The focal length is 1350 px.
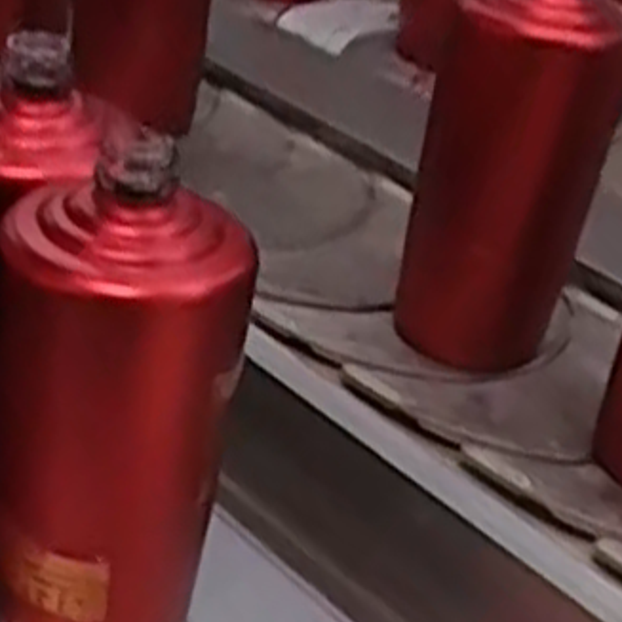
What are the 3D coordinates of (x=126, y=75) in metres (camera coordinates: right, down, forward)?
(-0.113, -0.143, 0.840)

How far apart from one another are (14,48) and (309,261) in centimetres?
27.1

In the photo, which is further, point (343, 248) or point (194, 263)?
point (343, 248)

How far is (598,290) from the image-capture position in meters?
0.77

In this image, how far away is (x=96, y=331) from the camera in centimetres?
42.5

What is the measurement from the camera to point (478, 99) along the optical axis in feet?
2.04

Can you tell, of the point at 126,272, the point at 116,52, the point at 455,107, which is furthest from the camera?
the point at 116,52

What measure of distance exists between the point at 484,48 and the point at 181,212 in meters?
0.22

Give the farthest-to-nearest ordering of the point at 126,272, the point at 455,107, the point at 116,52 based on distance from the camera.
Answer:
the point at 116,52
the point at 455,107
the point at 126,272

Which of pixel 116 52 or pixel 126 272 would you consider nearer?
pixel 126 272

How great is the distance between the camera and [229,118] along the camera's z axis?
3.007ft

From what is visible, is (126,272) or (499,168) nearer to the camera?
(126,272)

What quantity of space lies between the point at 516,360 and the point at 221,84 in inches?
13.88

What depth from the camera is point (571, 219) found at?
0.66 metres

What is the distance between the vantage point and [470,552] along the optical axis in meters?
0.54

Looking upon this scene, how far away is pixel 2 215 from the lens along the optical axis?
44.0 centimetres

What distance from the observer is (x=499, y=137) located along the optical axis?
63.0cm

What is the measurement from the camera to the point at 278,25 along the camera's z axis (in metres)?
1.08

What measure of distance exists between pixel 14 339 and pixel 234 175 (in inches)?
16.52

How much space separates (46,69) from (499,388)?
0.29 metres

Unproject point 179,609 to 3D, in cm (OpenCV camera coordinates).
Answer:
(-5.0, 11.3, 50.3)

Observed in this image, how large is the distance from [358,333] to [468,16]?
16.4 centimetres

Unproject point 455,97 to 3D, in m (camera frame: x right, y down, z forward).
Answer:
(0.064, -0.094, 0.626)
